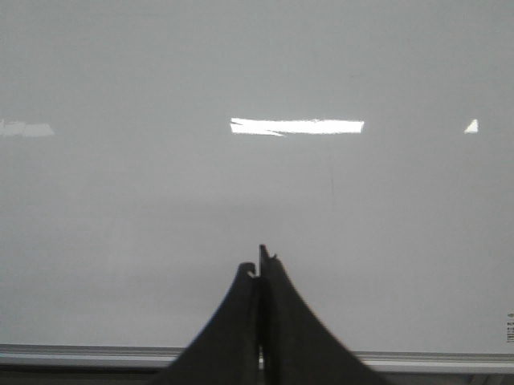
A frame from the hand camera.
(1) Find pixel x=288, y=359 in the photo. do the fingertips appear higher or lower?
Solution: higher
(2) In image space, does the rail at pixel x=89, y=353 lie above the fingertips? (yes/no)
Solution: no
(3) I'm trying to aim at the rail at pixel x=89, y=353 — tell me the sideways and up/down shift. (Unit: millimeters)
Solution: left: 159 millimeters; down: 209 millimeters
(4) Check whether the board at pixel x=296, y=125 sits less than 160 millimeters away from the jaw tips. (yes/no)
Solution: no
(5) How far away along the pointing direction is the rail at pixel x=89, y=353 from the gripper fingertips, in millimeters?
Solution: 194 millimeters
